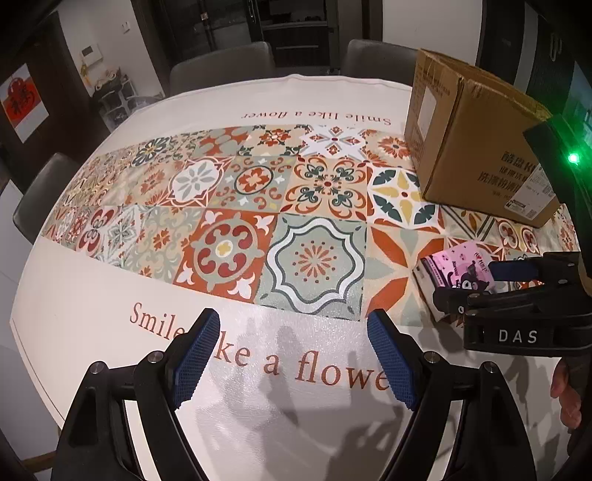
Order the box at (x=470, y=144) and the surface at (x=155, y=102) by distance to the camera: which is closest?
the box at (x=470, y=144)
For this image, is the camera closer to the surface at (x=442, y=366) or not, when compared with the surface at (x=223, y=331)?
yes
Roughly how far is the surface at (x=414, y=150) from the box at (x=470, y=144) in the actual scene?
109 mm
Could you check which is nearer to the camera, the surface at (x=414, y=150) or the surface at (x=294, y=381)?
the surface at (x=294, y=381)
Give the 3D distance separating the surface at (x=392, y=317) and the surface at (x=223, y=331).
145 mm
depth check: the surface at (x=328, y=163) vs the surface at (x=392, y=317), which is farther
the surface at (x=328, y=163)
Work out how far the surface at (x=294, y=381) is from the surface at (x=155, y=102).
1988 mm
